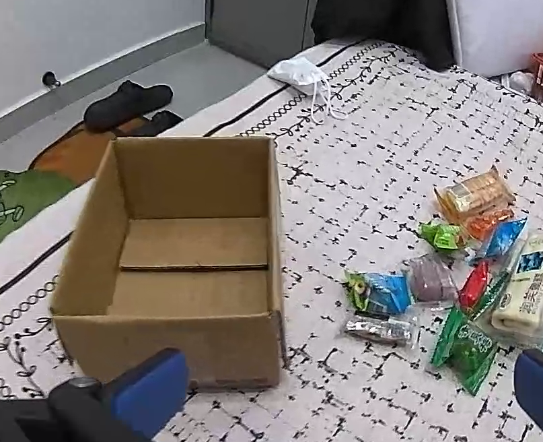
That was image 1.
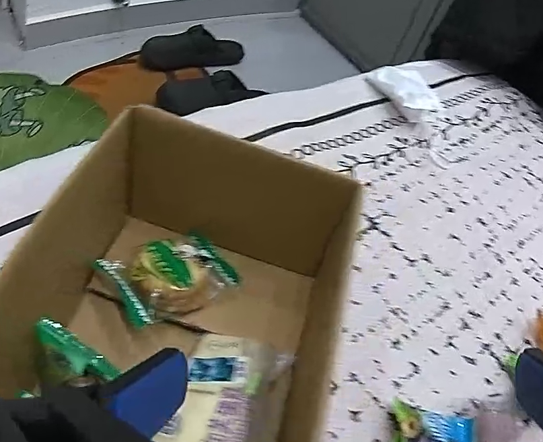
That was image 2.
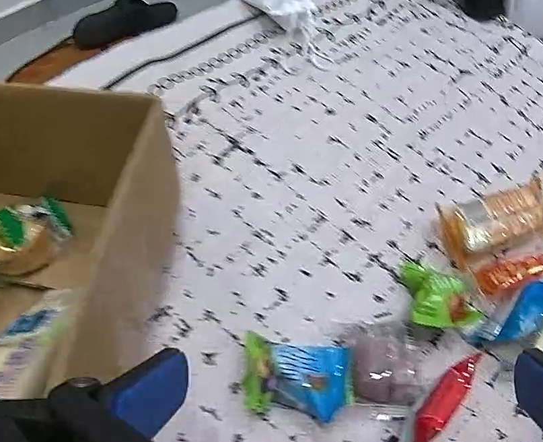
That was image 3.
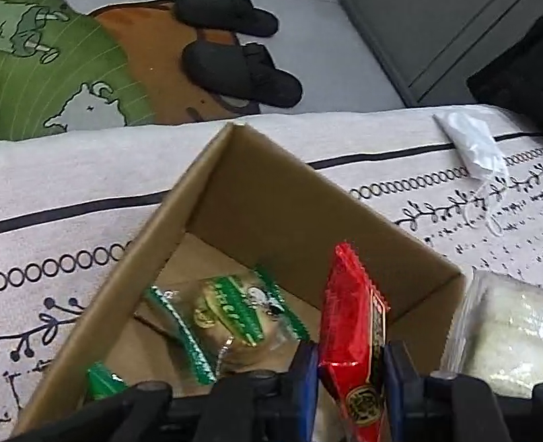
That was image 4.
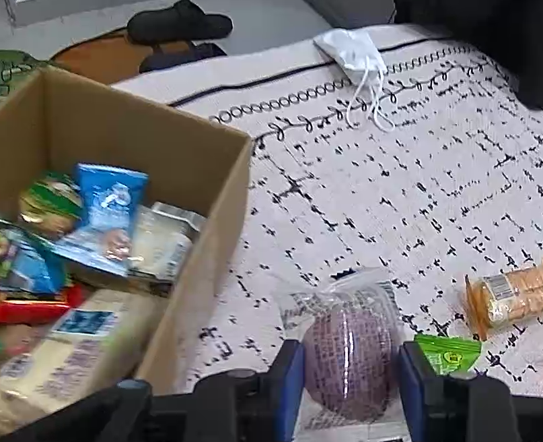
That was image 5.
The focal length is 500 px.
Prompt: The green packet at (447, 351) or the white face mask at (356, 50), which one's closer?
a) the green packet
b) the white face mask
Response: a

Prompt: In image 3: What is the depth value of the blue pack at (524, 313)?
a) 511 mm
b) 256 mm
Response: b

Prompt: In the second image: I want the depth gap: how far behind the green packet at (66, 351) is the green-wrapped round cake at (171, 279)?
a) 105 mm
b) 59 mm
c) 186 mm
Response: b

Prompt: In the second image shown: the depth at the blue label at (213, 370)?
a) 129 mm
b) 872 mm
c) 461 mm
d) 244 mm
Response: d

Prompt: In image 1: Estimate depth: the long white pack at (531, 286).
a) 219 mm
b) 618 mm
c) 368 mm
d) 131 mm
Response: c

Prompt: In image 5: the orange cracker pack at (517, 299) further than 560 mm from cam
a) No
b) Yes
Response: a

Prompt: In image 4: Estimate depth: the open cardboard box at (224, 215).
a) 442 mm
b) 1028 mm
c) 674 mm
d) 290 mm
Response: d

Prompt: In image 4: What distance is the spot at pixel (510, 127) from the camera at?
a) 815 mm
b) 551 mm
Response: b

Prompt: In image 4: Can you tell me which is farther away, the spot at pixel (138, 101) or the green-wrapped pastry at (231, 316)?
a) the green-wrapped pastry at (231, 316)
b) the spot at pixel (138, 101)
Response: b

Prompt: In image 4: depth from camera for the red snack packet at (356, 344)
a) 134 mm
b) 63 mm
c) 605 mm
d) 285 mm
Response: a

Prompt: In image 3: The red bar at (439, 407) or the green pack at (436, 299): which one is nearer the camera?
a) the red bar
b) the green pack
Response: a

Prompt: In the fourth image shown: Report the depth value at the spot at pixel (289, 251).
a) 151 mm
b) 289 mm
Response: b

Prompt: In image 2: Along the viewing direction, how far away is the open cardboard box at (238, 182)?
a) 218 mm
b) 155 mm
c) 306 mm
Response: c

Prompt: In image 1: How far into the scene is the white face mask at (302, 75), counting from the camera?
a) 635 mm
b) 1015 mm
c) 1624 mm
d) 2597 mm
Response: a

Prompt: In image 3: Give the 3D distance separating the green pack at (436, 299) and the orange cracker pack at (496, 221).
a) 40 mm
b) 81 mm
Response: b

